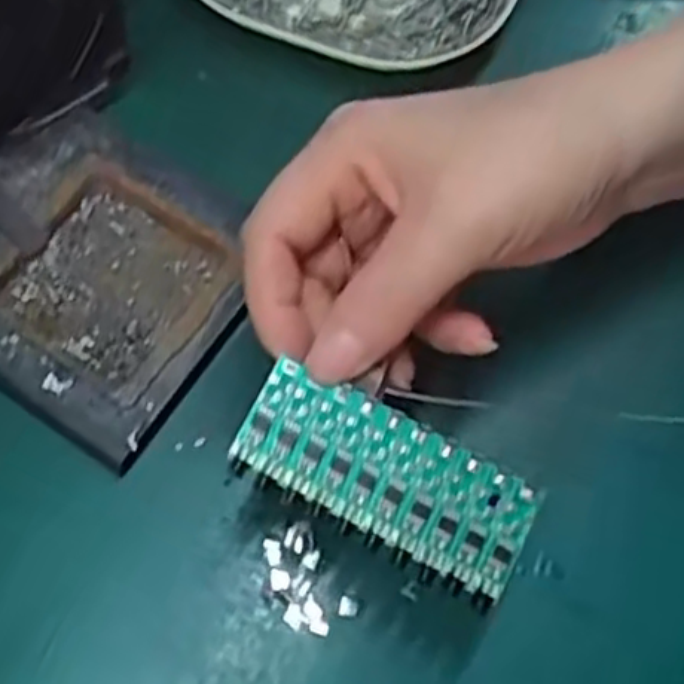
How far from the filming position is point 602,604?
0.304 metres

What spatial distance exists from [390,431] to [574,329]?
117 millimetres

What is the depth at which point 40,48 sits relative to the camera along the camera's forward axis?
0.333 m

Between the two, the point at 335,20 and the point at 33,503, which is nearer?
the point at 33,503

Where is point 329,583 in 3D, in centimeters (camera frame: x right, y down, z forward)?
(-0.4, 7.4, 30.5)

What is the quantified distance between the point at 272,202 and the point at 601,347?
0.145m

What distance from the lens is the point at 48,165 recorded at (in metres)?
0.346

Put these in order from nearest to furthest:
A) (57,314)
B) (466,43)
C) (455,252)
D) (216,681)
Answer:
1. (455,252)
2. (216,681)
3. (57,314)
4. (466,43)

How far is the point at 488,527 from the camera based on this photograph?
0.268 meters

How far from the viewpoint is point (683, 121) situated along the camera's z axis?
0.917 feet

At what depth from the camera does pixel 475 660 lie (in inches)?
11.83

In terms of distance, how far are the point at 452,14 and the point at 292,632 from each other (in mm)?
239

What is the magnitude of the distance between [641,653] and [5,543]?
8.16 inches

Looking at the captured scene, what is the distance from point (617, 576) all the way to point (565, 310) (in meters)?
0.098

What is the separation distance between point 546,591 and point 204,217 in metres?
0.167

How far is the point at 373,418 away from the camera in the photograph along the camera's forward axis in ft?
0.886

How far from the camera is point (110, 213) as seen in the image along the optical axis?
0.348m

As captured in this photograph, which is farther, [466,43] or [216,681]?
[466,43]

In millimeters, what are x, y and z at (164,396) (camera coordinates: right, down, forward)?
(-58, 18, 315)

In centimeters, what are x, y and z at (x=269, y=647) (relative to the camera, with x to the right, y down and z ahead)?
(-2.2, 9.1, 29.9)

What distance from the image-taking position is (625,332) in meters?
0.355

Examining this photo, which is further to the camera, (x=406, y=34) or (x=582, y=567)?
(x=406, y=34)

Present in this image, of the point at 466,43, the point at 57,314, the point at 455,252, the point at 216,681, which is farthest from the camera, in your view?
the point at 466,43
